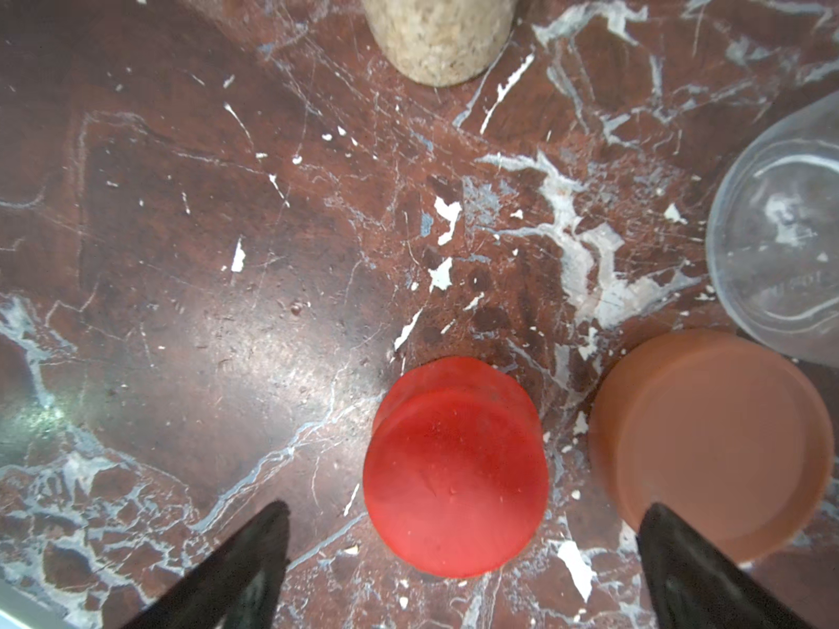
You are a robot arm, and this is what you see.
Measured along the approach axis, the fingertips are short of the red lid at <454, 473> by 2.5 centimetres.
